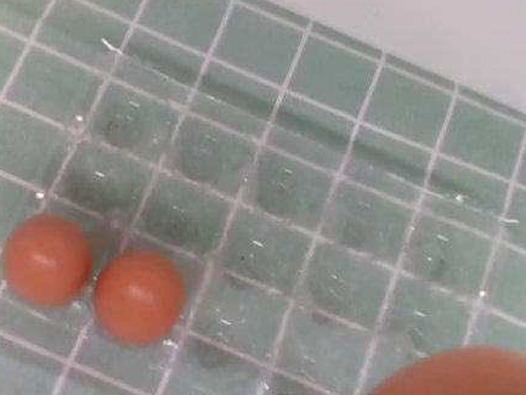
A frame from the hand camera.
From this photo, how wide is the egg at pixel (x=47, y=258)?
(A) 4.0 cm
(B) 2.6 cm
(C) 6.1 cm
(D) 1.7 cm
(A) 4.0 cm
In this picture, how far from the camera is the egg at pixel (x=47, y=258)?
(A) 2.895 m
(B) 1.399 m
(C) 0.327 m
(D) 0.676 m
(C) 0.327 m
